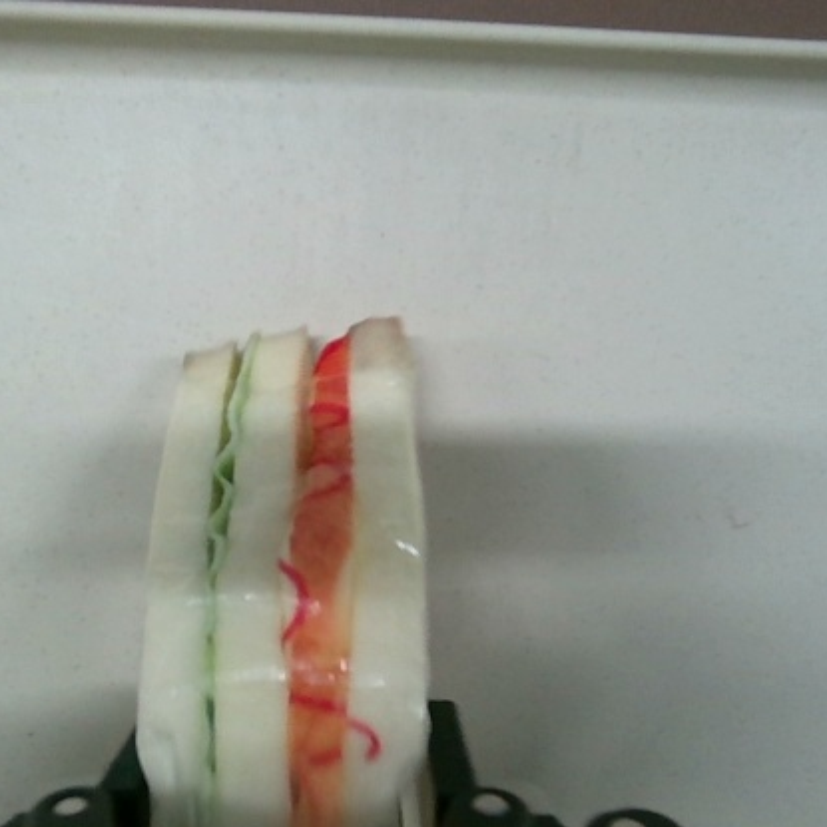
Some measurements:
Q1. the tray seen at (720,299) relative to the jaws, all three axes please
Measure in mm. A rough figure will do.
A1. 96 right, 93 up and 33 forward

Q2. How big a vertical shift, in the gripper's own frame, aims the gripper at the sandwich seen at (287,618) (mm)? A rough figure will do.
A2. 37 up

